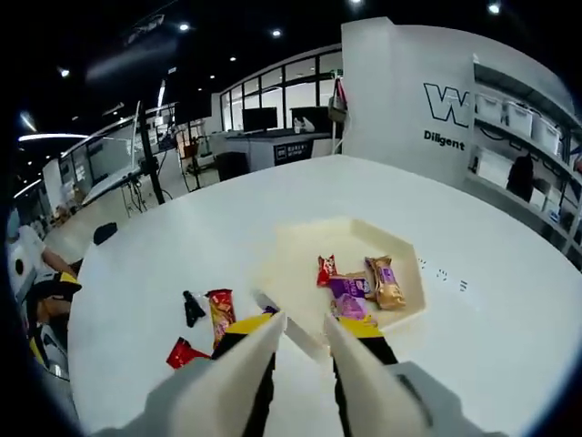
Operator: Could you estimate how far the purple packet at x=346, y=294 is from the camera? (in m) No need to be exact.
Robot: Looks like 0.18 m.
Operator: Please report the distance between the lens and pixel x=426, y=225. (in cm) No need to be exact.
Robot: It's 35 cm away.
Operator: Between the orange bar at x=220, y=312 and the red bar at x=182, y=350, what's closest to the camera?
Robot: That's the red bar.
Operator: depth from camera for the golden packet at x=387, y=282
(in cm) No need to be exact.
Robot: Approximately 20 cm.
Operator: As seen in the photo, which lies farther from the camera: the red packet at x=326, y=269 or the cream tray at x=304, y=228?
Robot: The farther one is the cream tray.
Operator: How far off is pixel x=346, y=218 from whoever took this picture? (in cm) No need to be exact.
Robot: Maybe 32 cm.
